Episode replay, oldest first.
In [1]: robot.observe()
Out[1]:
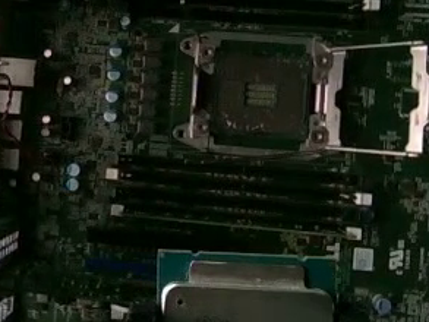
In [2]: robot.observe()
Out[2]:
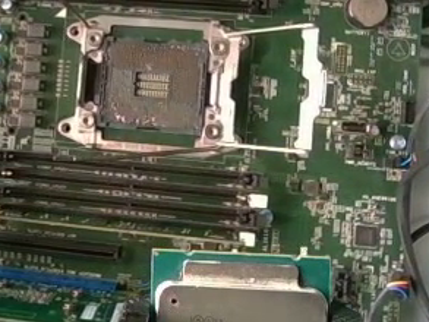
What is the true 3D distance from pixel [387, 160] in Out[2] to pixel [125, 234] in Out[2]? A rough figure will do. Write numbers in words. Fifteen centimetres.
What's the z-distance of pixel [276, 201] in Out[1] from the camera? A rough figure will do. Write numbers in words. Thirty-seven centimetres.
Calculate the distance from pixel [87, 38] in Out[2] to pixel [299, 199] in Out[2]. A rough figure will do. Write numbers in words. Fifteen centimetres.
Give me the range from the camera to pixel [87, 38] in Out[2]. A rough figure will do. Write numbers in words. Thirty-two centimetres.
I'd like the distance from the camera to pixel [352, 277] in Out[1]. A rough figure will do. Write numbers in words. Thirty-eight centimetres.
